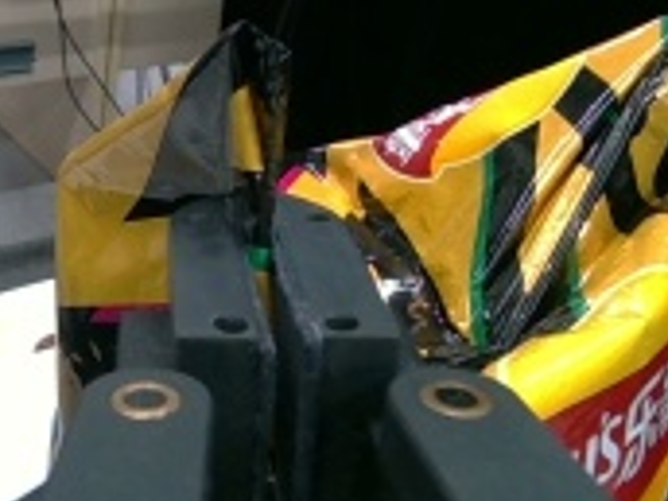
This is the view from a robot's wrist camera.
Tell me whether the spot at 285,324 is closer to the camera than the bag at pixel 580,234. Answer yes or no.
Yes
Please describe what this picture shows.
The picture shows the dark jaws of a gripper in front of shiny, crumpled yellow packaging with black, green and red areas.
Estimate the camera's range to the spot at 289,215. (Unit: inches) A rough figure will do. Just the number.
4
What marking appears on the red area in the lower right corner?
White, stylised lettering appears on the red area.
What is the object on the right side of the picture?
It is a crumpled, glossy bag or wrapper, mainly yellow in colour.
